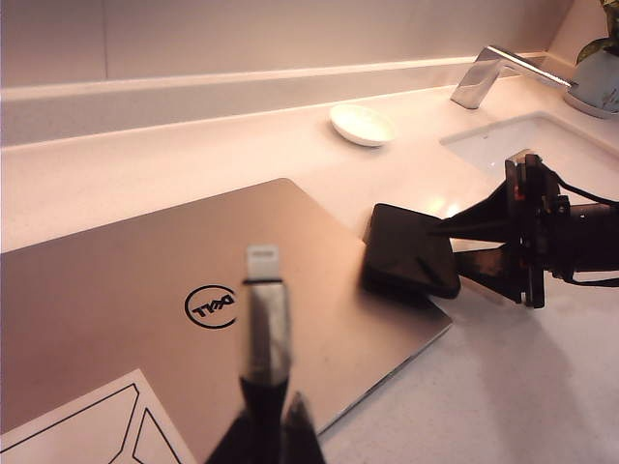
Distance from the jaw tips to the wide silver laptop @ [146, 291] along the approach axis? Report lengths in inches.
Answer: 7.4
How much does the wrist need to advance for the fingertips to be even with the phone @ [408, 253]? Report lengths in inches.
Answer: 10.9
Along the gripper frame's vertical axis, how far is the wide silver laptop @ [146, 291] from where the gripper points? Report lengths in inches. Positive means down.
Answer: 4.3
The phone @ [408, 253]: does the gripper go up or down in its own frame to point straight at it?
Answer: down
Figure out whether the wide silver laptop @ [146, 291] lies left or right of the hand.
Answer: left
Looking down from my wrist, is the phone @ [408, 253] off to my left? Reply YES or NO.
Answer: NO.
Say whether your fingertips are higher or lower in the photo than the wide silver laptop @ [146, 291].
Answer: Lower.
